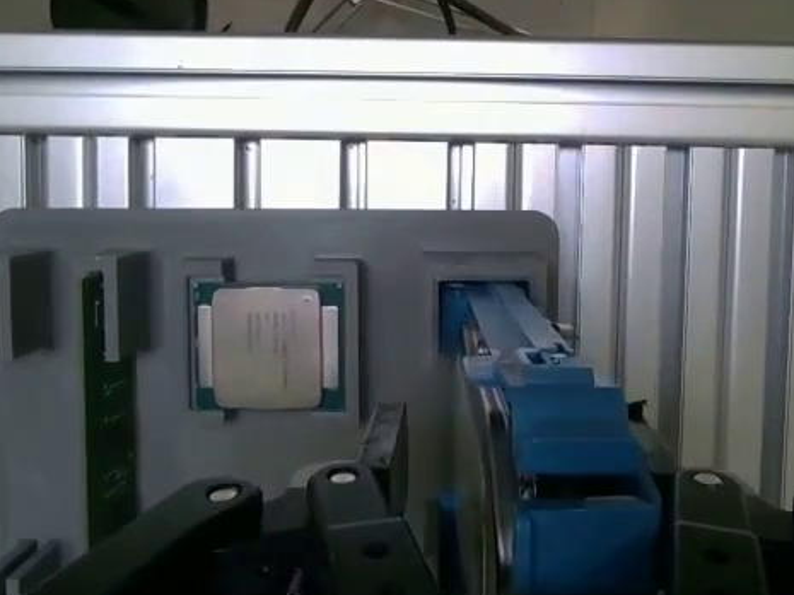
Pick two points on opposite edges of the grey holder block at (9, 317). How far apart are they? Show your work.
Real size ≈ 3.5 cm
Opposite edges: (8, 252), (11, 357)
Size in pixels = sqrt((11 - 8)^2 + (357 - 252)^2) = 105 px
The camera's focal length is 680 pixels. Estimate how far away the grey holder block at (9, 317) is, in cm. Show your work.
Depth = focal length * real size / size in pixels = 680 * 3.5 / 105 = 22.7 cm
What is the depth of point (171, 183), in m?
0.252
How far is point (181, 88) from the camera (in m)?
0.251
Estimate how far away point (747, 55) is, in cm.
25.2
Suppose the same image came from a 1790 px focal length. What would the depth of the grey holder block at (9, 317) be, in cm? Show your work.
Depth = focal length * real size / size in pixels = 1790 * 3.5 / 105 = 59.7 cm
